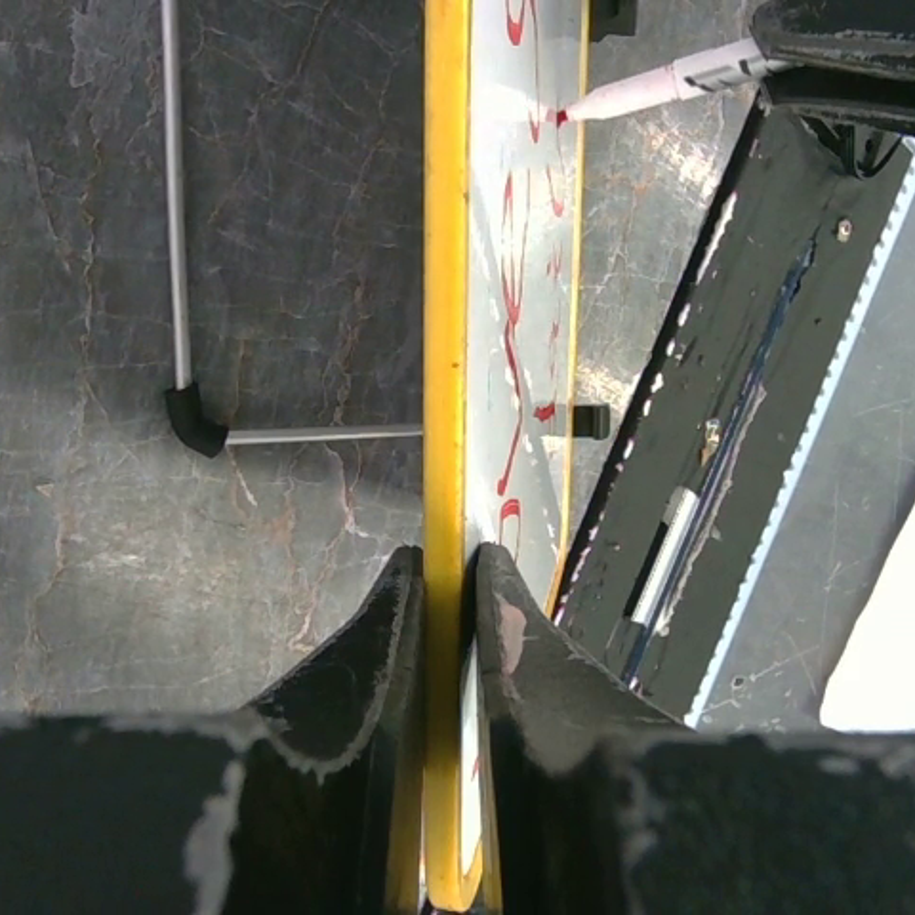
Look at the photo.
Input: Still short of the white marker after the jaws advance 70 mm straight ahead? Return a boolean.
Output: true
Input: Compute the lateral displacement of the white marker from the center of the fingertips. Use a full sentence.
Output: The side-to-side move that centers the gripper on the white marker is 67 mm right.
